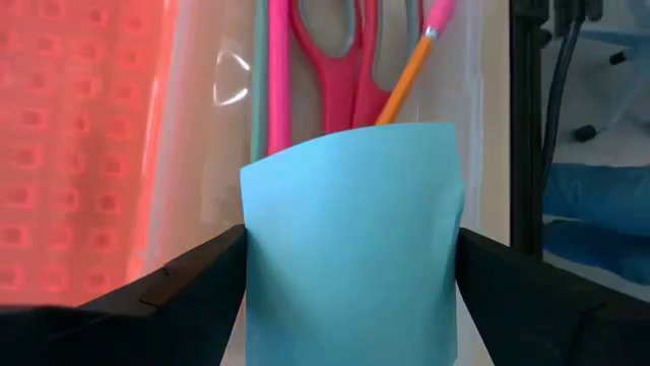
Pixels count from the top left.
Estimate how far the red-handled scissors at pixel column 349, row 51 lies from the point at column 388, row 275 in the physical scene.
roughly 12 cm
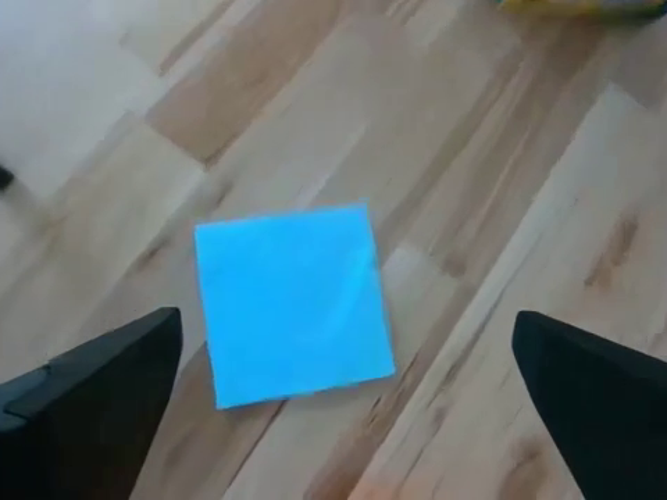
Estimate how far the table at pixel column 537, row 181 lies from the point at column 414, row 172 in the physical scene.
roughly 6 cm
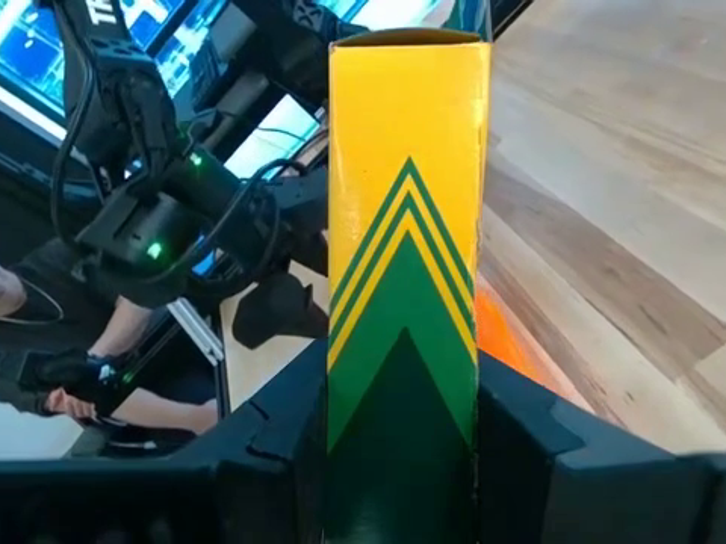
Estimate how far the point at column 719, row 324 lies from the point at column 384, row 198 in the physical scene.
roughly 30 cm
